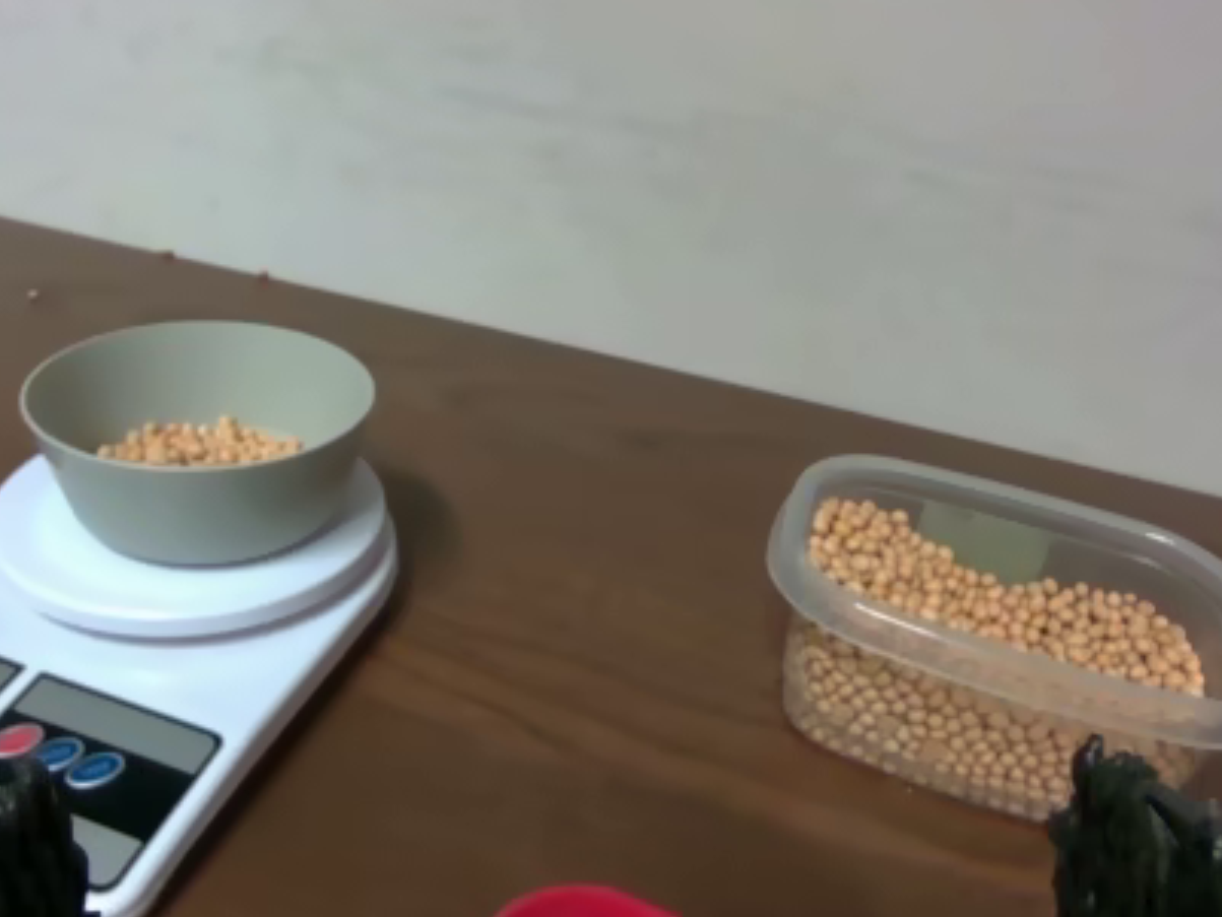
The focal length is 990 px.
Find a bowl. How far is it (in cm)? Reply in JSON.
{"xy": [199, 434], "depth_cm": 38.8}
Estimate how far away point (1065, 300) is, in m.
0.551
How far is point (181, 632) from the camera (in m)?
0.317
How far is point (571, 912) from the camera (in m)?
0.241
